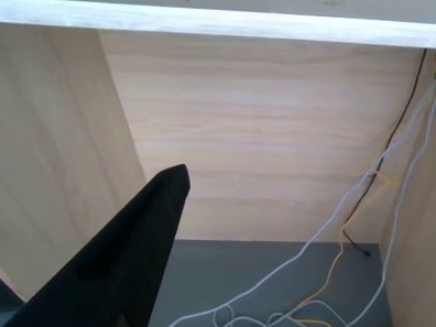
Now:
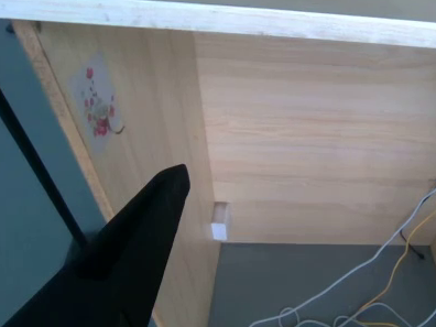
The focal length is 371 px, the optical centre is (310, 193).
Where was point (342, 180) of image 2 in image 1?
[274, 176]
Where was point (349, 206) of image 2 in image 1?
[286, 203]
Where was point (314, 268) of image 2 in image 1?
[256, 264]
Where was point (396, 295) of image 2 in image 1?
[336, 293]
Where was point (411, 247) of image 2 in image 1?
[353, 244]
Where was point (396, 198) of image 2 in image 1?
[333, 195]
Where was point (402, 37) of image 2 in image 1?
[57, 14]
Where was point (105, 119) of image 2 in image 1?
out of view
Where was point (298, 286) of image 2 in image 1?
[238, 282]
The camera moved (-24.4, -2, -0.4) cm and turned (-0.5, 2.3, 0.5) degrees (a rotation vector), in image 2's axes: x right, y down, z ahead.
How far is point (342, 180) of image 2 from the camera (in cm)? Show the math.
Same point in image 1: (274, 176)
Lens distortion: small
Without the rotation = (274, 176) rotated by (0.5, -2.3, -0.5) degrees = (259, 173)
Parallax in x = 259 - 342 = -83 px
Pixels from centre = 259 - 310 = -51 px
Depth = (focal length * move right - pixels from centre * move ahead) / parallax = (371 * (-24.4) - (-51) * (-0.4)) / (-83) = (-9052.4 - 20.4) / (-83) = -9072.8 / (-83) = 109.3 cm
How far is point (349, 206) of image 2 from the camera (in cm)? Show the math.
Same point in image 1: (286, 203)
Lens distortion: small
Without the rotation = (286, 203) rotated by (0.5, -2.3, -0.5) degrees = (271, 200)
Parallax in x = 271 - 349 = -78 px
Pixels from centre = 271 - 310 = -39 px
Depth = (focal length * move right - pixels from centre * move ahead) / parallax = (371 * (-24.4) - (-39) * (-0.4)) / (-78) = (-9052.4 - 15.6) / (-78) = -9068 / (-78) = 116.3 cm
